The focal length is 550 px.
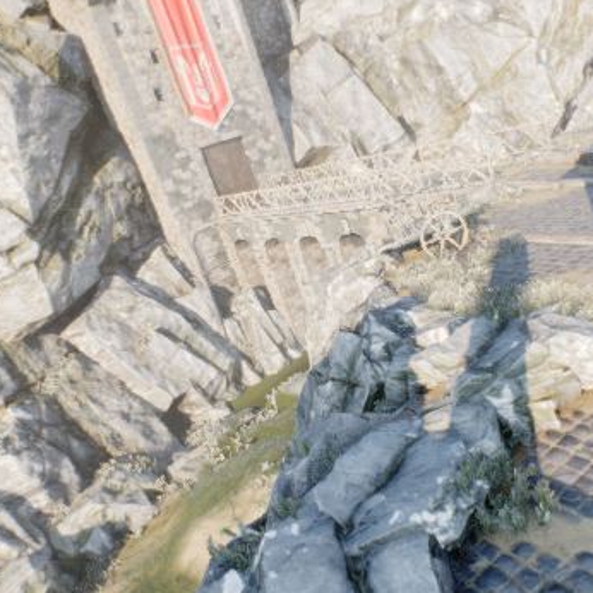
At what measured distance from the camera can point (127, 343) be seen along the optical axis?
91.7 feet

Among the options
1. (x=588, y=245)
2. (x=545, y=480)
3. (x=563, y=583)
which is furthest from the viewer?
(x=588, y=245)

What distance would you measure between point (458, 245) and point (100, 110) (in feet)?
81.7

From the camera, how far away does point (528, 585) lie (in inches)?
182

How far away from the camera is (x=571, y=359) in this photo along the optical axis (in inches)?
268

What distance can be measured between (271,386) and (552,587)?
2502 cm

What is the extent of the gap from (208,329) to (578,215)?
21.5 metres

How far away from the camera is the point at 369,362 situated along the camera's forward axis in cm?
979

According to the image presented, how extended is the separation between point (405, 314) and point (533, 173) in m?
11.7

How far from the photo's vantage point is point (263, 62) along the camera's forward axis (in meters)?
37.5

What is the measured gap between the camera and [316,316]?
1310 cm

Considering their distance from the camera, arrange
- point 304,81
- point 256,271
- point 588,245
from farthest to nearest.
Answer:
point 304,81 → point 256,271 → point 588,245

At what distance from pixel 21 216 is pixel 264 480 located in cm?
1618

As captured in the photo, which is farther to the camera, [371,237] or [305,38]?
[305,38]

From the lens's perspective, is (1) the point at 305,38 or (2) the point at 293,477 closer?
(2) the point at 293,477

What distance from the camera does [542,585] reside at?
15.0 feet

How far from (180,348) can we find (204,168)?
10.5 m

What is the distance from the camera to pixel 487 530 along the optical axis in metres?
5.22

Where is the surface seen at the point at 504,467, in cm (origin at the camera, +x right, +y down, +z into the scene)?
(231, 187, 584)

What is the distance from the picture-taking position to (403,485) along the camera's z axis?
586 centimetres

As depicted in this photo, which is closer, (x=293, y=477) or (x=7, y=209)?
(x=293, y=477)

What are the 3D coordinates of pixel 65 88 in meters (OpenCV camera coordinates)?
(-11.47, -10.55, 28.95)

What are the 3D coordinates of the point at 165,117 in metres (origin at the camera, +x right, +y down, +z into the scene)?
(-6.89, -9.66, 30.30)
